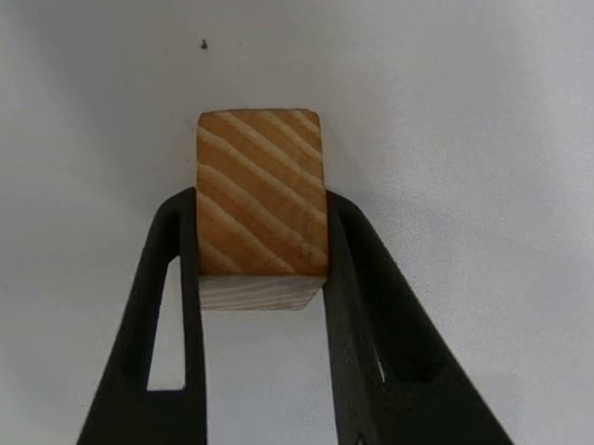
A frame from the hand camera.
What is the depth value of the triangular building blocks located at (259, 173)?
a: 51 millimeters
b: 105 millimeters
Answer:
b
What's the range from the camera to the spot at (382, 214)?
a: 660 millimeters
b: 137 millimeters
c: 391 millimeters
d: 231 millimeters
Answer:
b
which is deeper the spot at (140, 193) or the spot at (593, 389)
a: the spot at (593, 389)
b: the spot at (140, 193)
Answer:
a
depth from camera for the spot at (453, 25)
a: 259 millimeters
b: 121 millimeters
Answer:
b
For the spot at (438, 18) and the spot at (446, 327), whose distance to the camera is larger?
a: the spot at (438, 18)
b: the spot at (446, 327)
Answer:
b
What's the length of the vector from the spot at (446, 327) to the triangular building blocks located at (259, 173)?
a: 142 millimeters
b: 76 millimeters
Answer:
b
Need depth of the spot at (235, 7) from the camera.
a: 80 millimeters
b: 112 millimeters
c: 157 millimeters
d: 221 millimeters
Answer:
b
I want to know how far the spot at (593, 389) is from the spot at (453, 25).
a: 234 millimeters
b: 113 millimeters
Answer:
b
